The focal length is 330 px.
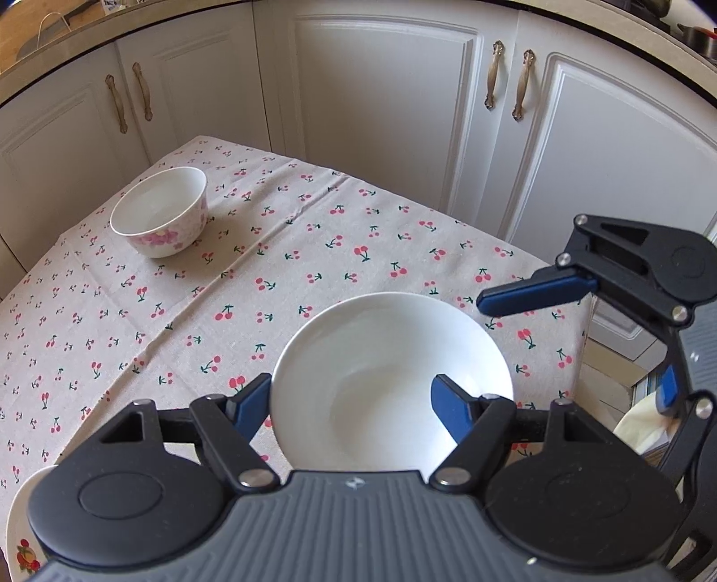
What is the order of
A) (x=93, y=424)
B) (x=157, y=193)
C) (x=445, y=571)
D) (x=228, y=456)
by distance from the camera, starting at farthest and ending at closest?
(x=157, y=193)
(x=93, y=424)
(x=228, y=456)
(x=445, y=571)

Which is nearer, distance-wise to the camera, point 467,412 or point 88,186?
point 467,412

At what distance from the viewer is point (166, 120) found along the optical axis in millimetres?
585

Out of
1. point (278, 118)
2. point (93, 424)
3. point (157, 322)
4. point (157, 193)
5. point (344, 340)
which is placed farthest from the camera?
point (278, 118)

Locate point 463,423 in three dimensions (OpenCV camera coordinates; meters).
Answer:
(0.038, 0.044, 0.109)

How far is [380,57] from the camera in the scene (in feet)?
1.827

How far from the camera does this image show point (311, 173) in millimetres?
370

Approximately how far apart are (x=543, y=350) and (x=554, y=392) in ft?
0.117

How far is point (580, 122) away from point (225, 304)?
1.999 feet

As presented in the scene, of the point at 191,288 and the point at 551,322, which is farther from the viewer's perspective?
the point at 191,288

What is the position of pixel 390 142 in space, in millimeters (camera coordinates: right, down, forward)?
(83, -366, 709)

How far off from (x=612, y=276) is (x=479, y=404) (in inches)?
3.18

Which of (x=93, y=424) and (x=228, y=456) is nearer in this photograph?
(x=228, y=456)

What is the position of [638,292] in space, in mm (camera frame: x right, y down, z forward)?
(114, -4, 98)

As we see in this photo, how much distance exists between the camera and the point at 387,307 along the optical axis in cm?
16.7

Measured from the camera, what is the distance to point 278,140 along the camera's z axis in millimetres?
895

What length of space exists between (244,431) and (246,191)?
305mm

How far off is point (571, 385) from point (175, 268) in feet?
1.174

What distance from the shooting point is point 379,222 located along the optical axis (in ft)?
1.027

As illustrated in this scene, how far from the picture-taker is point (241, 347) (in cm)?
23.6

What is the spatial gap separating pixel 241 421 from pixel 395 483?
2.56 inches

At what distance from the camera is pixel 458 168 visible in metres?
0.658

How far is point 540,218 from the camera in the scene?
61.0 cm
